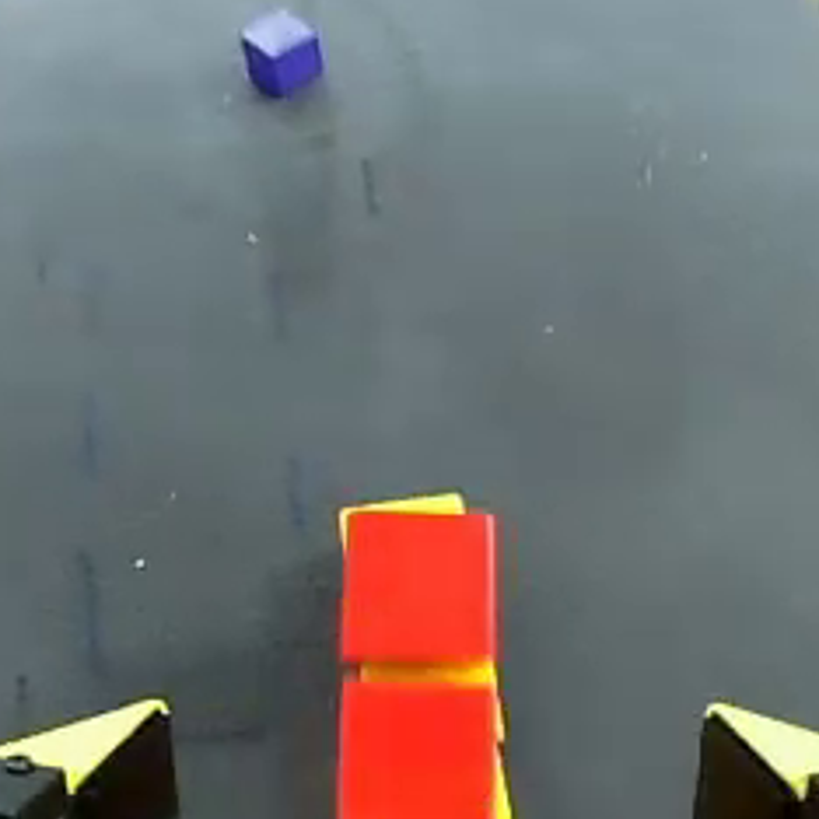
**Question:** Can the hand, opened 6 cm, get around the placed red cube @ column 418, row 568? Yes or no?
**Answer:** yes

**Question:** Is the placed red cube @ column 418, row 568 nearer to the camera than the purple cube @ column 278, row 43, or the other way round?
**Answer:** placed red cube

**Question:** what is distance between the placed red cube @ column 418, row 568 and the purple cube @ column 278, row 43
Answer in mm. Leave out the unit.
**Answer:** 307

